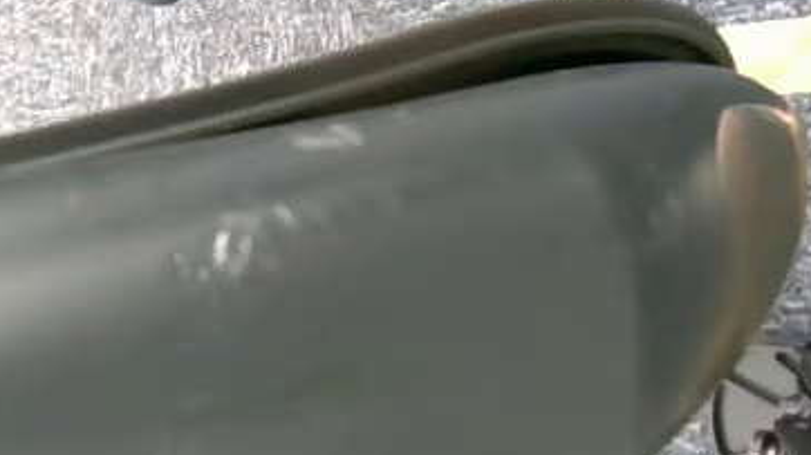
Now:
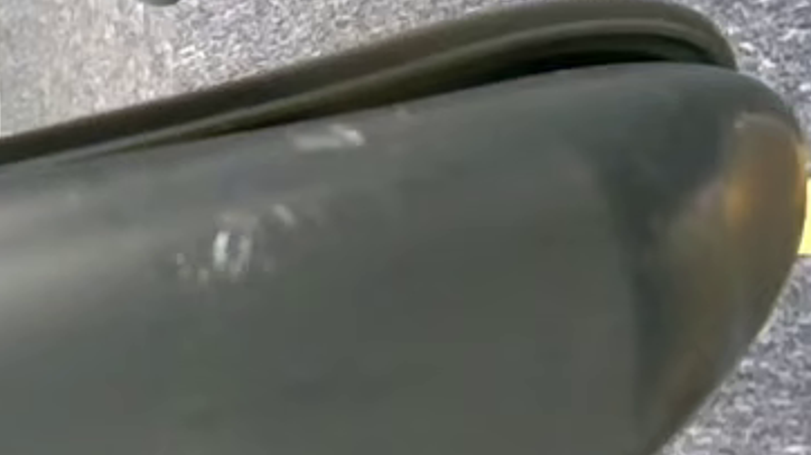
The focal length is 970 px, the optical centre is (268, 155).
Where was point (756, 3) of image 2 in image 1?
out of view
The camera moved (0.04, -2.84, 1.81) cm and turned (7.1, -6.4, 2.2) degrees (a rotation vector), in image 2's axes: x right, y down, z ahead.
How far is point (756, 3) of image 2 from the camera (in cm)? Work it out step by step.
Same point in image 1: out of view, so can't triangulate
Depth ≈ 59.4 cm
